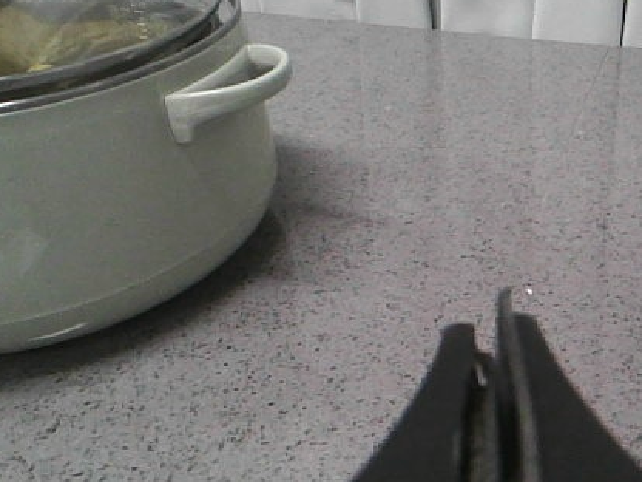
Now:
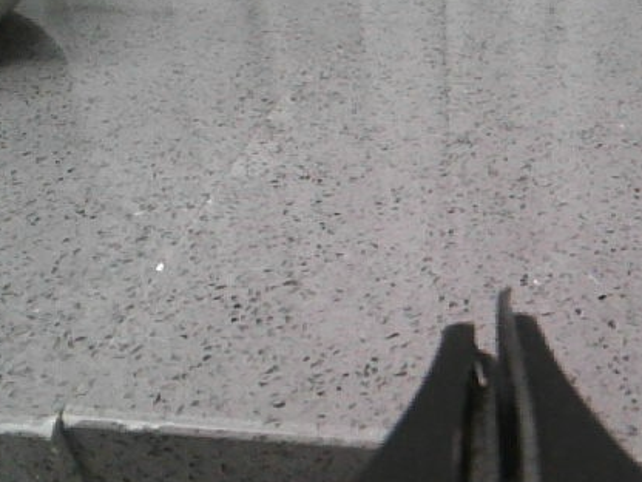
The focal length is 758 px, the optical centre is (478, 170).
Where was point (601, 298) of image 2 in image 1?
out of view
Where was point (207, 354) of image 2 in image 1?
out of view
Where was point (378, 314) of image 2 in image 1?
out of view
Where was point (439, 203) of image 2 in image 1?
out of view
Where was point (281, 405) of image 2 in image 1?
out of view
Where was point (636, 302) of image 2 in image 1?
out of view
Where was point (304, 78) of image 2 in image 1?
hidden
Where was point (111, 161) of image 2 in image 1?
[338, 419]
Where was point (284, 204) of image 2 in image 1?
out of view
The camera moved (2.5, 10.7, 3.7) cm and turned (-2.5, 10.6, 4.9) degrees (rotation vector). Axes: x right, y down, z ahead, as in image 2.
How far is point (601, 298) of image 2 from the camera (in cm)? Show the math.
In image 1: out of view, so can't triangulate
Depth by eye ≈ 22.6 cm
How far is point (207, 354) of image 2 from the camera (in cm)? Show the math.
In image 1: out of view, so can't triangulate
Depth by eye ≈ 20.6 cm
